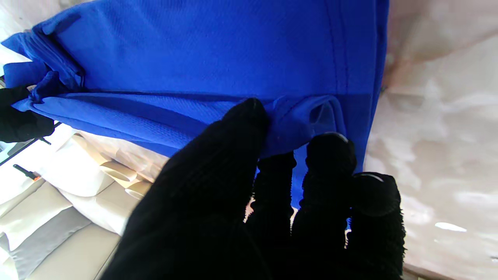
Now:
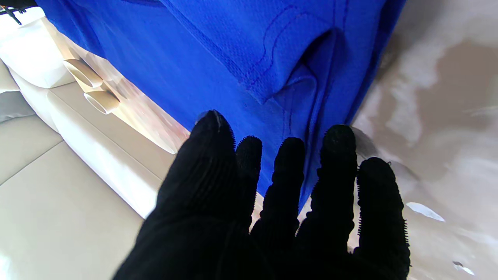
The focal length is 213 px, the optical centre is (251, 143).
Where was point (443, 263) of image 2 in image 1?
[484, 259]
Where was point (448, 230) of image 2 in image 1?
[473, 236]
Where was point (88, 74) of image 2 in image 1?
[123, 171]
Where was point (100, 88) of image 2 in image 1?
[136, 179]
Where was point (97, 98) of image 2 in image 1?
[137, 189]
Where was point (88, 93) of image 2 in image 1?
[128, 188]
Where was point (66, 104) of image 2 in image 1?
[114, 204]
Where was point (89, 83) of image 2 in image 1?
[126, 178]
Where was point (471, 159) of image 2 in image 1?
[460, 193]
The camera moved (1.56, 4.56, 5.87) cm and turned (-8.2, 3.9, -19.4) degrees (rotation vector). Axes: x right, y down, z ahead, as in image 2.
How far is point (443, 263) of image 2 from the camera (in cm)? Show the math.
In image 1: (484, 259)
Lens distortion: too large to triangulate
Depth ≈ 13.2 cm
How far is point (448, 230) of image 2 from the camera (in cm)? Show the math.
In image 1: (473, 236)
Lens distortion: too large to triangulate
Depth ≈ 11.6 cm
